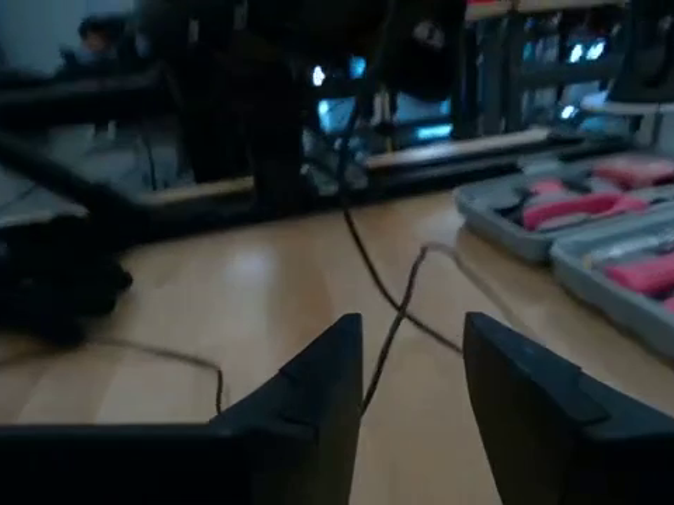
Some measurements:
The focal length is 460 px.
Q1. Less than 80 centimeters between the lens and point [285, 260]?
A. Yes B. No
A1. A

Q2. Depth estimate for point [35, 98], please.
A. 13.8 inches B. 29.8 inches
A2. B

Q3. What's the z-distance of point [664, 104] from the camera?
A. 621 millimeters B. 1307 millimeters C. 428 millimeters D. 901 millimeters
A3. B

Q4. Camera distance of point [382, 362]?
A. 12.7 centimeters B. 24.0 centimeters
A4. B

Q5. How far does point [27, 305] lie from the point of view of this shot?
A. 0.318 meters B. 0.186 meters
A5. A

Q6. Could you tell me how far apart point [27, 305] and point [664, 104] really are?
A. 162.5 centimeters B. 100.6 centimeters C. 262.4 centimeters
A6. A

